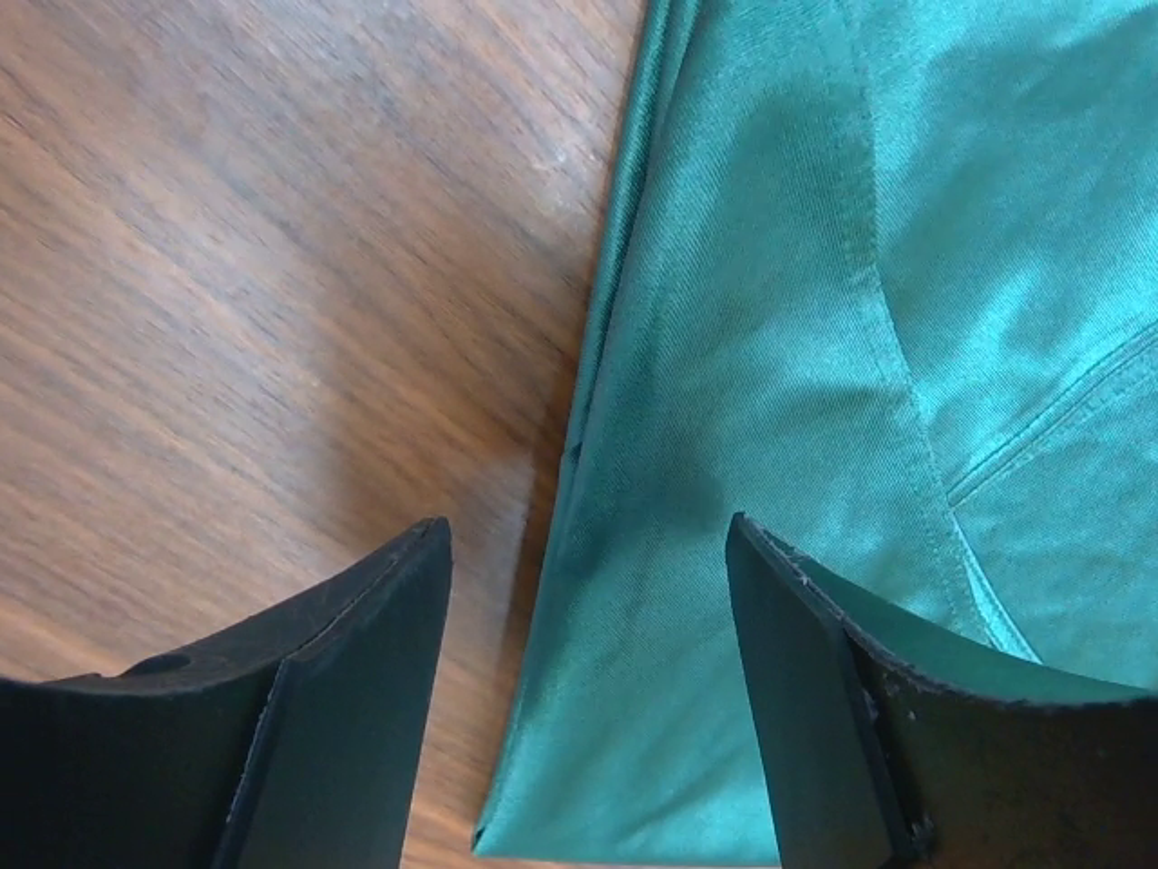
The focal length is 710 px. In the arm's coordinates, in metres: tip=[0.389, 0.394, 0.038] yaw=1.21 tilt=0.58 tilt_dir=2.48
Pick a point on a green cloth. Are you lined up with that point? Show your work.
Green cloth: pixel (874, 334)
Going straight down, the gripper lands at: (582, 521)
Error right in the image ≈ 0.063 m
Error up in the image ≈ 0.039 m
Image right, in the arm's axes = (cos(yaw), sin(yaw)) = (cos(1.21), sin(1.21)) = (0.353, 0.936)
Image up, in the arm's axes = (-sin(yaw), cos(yaw)) = (-0.936, 0.353)
Move = error right × image right + error up × image up = 0.063 × (0.353, 0.936) + 0.039 × (-0.936, 0.353) = (-0.014, 0.073) m
Goal = tip + move = (0.389, 0.394) + (-0.014, 0.073) = (0.375, 0.467) m
Distance to move = √((-0.014)² + 0.073²) = 0.074 m
Lined up (within 0.02 m)? 0.074 ≥ 0.02, so no
